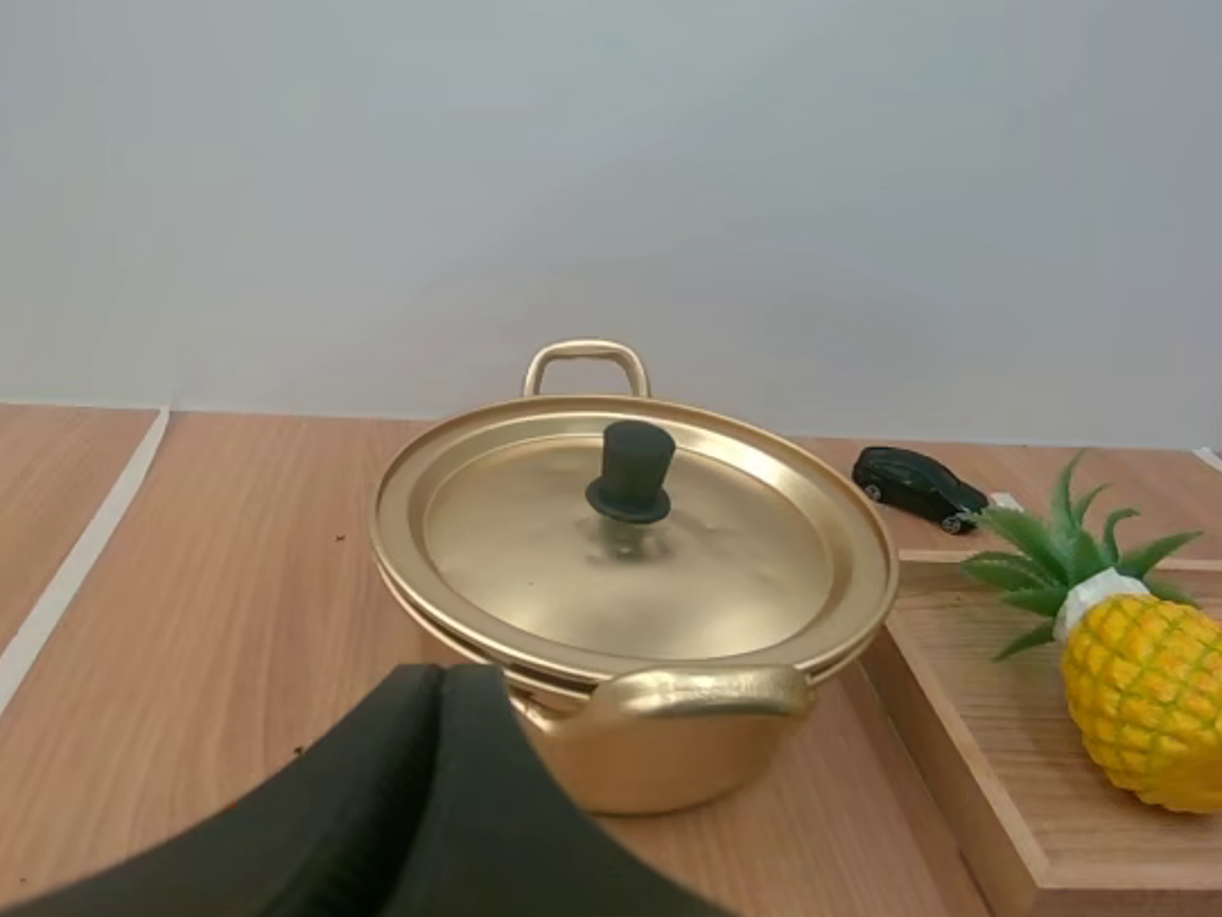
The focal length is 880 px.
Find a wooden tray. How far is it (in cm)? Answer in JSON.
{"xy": [1071, 857], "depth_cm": 26.4}
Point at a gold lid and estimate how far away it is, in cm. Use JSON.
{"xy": [769, 563], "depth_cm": 27.3}
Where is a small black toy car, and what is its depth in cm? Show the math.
Position in the image: (911, 482)
Endpoints: (909, 512), (932, 458)
Span in pixels = √((932 - 909)² + (512 - 458)²) = 59 px
Actual span ≈ 3.0 cm
Depth = focal length · actual span / span in pixels = 880 · 3.0 / 59 = 44.7 cm
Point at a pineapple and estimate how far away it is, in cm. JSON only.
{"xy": [1155, 676], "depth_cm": 26.5}
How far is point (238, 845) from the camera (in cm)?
6.8
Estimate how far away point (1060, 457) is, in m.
0.520
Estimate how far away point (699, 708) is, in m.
0.199
